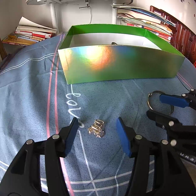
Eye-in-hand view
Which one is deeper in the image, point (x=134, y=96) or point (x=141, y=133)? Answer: Point (x=134, y=96)
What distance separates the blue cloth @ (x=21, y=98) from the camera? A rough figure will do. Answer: 148 mm
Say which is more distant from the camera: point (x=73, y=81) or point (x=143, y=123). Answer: Point (x=73, y=81)
